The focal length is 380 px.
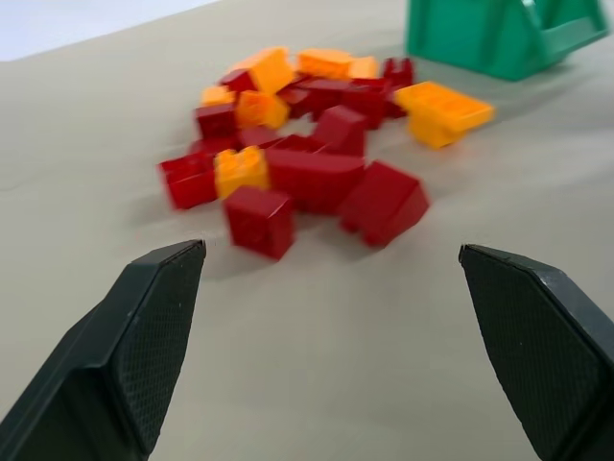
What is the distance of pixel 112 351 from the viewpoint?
5.6 centimetres

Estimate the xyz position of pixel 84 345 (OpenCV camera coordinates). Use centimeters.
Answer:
(-3.4, 1.7, 5.7)

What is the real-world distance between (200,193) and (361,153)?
0.109m

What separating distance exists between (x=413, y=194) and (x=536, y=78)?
0.909 ft

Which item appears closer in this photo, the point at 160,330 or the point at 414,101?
the point at 160,330

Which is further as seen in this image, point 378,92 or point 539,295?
point 378,92

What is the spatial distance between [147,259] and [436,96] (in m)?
0.232

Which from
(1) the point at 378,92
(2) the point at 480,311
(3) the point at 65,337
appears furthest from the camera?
(1) the point at 378,92

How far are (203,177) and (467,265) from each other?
0.167 metres

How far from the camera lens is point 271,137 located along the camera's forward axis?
9.95 inches

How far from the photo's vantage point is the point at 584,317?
0.205ft

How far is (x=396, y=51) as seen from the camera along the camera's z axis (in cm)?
41.6

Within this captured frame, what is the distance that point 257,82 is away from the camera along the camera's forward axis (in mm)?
312

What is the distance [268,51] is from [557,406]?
1.079 ft

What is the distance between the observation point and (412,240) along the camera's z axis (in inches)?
7.94

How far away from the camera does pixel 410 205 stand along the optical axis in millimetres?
193

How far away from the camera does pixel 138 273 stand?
0.235 feet

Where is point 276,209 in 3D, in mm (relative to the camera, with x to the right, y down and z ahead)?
(-15, -11, 181)

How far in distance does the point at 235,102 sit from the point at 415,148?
14.1cm

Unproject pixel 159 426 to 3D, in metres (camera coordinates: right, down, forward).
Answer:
(-0.028, 0.037, 0.072)

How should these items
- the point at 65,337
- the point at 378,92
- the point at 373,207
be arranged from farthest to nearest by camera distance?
1. the point at 378,92
2. the point at 373,207
3. the point at 65,337

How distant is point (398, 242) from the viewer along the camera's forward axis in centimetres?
20.1

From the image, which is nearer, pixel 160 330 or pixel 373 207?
pixel 160 330
